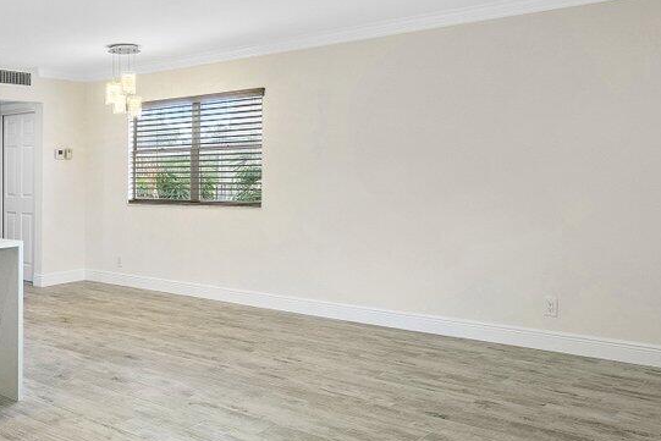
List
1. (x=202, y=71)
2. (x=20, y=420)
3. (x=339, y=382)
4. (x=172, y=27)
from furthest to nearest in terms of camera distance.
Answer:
(x=202, y=71), (x=172, y=27), (x=339, y=382), (x=20, y=420)

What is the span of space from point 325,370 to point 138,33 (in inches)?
125

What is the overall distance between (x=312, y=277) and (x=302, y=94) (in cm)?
169

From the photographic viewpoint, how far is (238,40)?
6417 millimetres

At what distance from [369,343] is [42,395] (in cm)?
260

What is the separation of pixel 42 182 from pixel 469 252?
4641mm

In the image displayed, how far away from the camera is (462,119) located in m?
5.84

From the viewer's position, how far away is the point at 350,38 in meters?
6.21

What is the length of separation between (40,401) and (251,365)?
1.51 m

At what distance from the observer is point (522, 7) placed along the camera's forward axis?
18.1ft

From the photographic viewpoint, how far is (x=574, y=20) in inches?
213

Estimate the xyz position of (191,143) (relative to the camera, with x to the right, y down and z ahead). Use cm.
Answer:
(-150, -83, 731)

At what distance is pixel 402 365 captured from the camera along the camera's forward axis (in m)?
5.09

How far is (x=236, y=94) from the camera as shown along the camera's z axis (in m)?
6.91

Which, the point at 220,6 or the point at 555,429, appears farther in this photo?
the point at 220,6

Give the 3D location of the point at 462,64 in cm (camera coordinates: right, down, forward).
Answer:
(97, -124, 580)

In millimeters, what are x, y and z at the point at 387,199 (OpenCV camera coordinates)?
(426, -192, 6175)

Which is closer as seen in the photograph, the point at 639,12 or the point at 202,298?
the point at 639,12

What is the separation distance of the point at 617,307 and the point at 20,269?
4.02 m

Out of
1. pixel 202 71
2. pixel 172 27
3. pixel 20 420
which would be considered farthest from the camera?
pixel 202 71

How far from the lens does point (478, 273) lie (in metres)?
5.87

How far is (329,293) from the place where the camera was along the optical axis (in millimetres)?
6514

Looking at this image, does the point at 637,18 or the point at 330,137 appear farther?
the point at 330,137
